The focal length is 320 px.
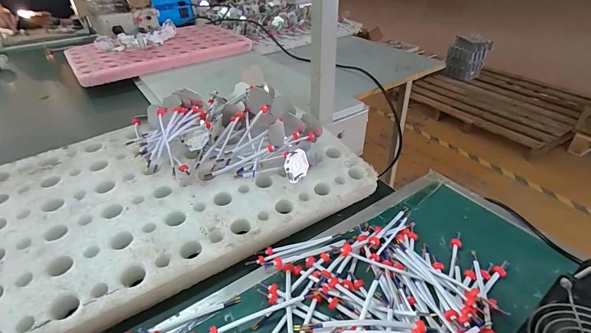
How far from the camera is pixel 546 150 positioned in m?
1.87

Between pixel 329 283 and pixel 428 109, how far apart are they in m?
2.30

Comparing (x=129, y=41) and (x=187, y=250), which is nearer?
(x=187, y=250)

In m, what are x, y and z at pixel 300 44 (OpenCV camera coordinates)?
(0.019, -0.488, 1.281)

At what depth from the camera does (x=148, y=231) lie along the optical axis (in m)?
0.42

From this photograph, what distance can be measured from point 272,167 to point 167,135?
0.603ft

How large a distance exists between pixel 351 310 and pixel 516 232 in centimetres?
28.2

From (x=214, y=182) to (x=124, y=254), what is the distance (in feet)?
0.52

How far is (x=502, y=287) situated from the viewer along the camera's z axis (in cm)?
39.8

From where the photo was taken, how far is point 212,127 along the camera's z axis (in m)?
0.53

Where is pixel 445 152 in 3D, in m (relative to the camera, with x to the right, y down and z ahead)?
(0.947, -0.086, 2.024)

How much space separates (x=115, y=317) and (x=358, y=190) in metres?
0.36

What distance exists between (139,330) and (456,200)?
0.48 m

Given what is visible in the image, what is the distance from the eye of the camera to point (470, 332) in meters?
0.32

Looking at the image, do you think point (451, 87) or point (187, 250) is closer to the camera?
point (187, 250)

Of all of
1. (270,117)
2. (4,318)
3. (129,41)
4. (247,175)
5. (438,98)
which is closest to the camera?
(4,318)

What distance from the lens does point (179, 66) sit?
1.00 m

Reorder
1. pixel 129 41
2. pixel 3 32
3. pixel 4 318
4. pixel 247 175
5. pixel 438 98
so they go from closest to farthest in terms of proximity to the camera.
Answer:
pixel 4 318 < pixel 247 175 < pixel 129 41 < pixel 3 32 < pixel 438 98

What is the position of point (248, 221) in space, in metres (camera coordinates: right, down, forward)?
(-0.066, 0.077, 0.447)

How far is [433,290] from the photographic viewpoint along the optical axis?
1.259ft

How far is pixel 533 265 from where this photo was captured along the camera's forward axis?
41.6 cm

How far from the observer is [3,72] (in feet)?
3.77

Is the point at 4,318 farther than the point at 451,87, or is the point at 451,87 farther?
the point at 451,87
